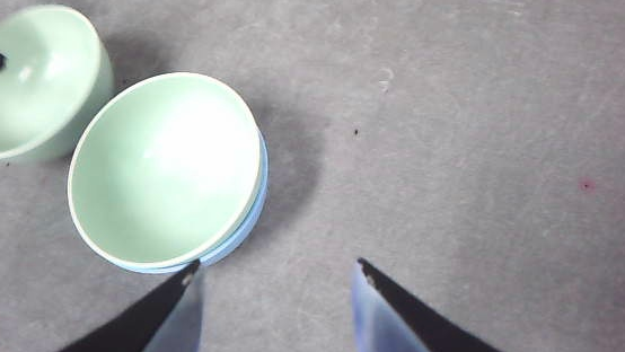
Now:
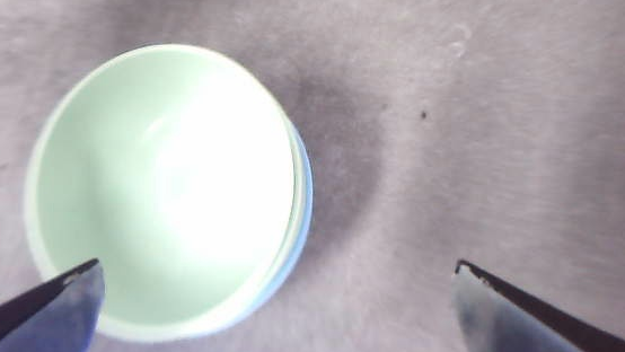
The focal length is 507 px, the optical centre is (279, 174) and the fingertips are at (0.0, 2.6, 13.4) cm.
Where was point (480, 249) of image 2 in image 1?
[391, 229]
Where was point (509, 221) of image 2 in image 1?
[413, 209]
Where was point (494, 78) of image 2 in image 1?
[409, 107]
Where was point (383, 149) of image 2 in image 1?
[324, 155]
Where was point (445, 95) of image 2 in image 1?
[372, 118]
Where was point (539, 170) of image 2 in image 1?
[437, 173]
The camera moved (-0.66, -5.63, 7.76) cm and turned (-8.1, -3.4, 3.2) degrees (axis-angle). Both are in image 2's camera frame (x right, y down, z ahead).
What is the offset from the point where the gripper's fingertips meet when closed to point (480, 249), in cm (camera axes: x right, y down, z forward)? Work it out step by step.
Match in image 1: (391, 229)
Lens distortion: small
With the camera's turn undone = (391, 229) rotated by (8.1, 3.4, -3.2) degrees = (423, 150)
Shift in y = 150 − 249 = -99 px
Pixels from centre = 150 − 174 = -24 px
Depth = (focal length × move down − pixels from centre × move ahead) ÷ shift = (507 × (-5.63) − (-24) × 7.76) ÷ (-99) = (-2854.41 − (-186.24)) ÷ (-99) = -2668.17 ÷ (-99) = 27.0 cm
Right of the camera ≈ 10.5 cm
Down from the camera ≈ 4.0 cm
Offset = (right, down, depth) − fingertips = (10.5, 4.0, 27.0) − (0.0, 2.6, 13.4) = (10.5, 1.4, 13.6) cm
Between the fingers? no
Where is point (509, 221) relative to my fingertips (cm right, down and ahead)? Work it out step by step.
Match in image 1: (413, 209)
Lens distortion: small
With the camera's turn undone = (413, 209) rotated by (8.1, 3.4, -3.2) degrees = (446, 129)
Shift in y = 129 − 221 = -92 px
Pixels from centre = 129 − 174 = -45 px
Depth = (focal length × move down − pixels from centre × move ahead) ÷ shift = (507 × (-5.63) − (-45) × 7.76) ÷ (-92) = (-2854.41 − (-349.2)) ÷ (-92) = -2505.21 ÷ (-92) = 27.2 cm
Right of the camera = (x − centre x) × depth ÷ focal length = (509 − 279) × 27.2 ÷ 507 = 12.3 cm
Down from the camera = (y − centre y) × depth ÷ focal length = (221 − 174) × 27.2 ÷ 507 = 2.5 cm
Offset = (right, down, depth) − fingertips = (12.3, 2.5, 27.2) − (0.0, 2.6, 13.4) = (12.3, -0.1, 13.8) cm
Between the fingers? no
